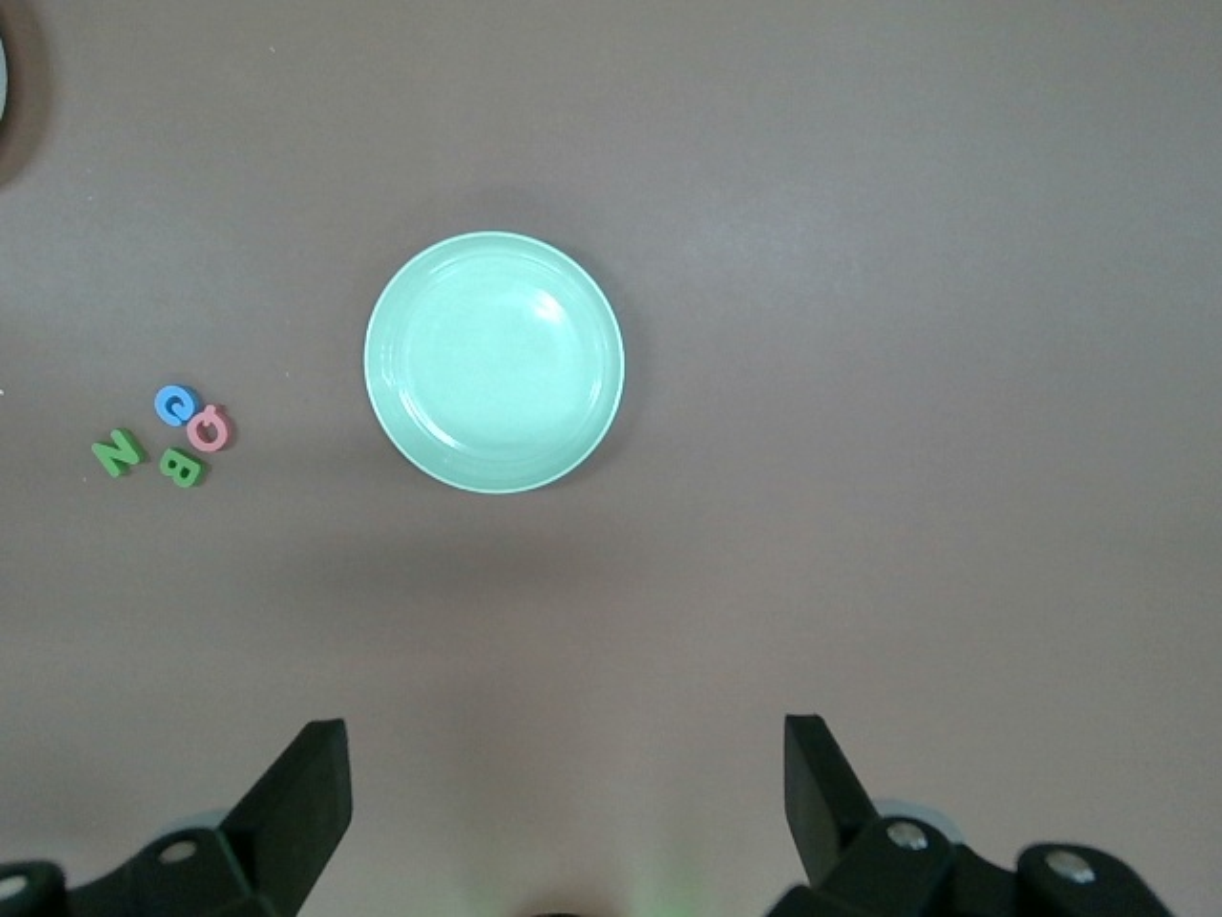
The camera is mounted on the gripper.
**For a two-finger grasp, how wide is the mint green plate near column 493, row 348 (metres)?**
Probably around 0.197 metres.

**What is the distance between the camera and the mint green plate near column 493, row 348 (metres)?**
Roughly 0.583 metres from the viewpoint.

